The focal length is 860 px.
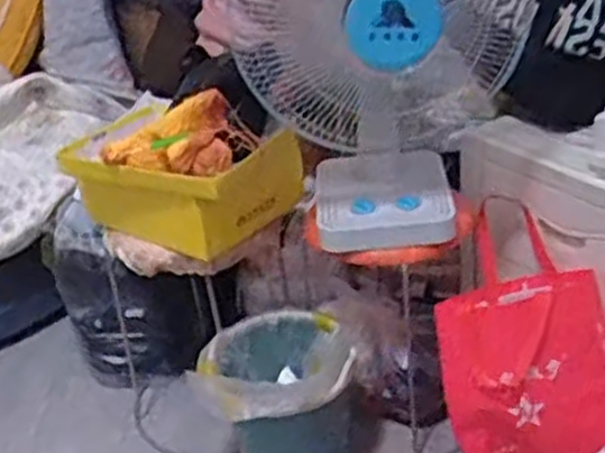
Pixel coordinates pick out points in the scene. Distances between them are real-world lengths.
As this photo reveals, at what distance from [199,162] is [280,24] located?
1.610 feet

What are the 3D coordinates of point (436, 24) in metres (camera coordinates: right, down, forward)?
(0.184, -0.277, 1.186)

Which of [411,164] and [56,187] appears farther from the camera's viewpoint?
[56,187]

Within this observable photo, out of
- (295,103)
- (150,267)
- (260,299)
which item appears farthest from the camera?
(260,299)

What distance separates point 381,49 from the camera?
3.983ft

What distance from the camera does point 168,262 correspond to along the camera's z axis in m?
1.38

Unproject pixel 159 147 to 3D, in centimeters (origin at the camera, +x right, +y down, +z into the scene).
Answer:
(-20.9, -11.6, 129.6)

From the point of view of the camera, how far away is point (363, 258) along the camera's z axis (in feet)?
4.40

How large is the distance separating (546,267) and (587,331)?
21.7 centimetres

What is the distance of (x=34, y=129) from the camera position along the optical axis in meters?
2.06

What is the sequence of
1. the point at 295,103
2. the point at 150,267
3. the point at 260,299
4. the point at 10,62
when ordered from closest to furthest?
the point at 295,103
the point at 150,267
the point at 260,299
the point at 10,62

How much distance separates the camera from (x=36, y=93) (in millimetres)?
2062

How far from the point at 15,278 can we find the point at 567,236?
1131mm

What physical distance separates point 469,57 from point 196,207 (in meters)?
0.61

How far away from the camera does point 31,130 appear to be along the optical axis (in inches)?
80.92

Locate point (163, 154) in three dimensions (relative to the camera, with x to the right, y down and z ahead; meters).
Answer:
(-0.201, -0.104, 1.274)

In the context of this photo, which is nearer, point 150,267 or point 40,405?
point 150,267

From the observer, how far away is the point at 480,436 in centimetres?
132.7

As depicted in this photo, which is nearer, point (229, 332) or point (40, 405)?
point (229, 332)

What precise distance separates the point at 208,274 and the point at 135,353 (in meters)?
0.38

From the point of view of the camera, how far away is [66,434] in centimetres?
163.4

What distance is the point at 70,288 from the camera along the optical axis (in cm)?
175.0

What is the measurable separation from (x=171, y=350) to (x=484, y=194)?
2.425 ft
